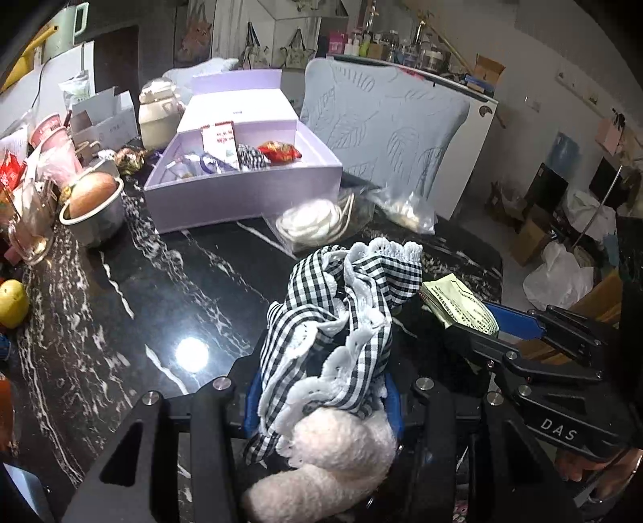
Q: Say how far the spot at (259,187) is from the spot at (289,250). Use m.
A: Approx. 0.076 meters.
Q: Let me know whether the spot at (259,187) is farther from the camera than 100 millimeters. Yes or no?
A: Yes.
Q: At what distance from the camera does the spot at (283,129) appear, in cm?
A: Approx. 39.4 centimeters.
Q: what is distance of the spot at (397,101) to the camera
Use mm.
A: Approx. 488 millimeters.
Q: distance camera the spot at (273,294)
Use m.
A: Approx. 0.203 meters.
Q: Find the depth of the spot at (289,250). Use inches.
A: Approx. 9.4 inches.
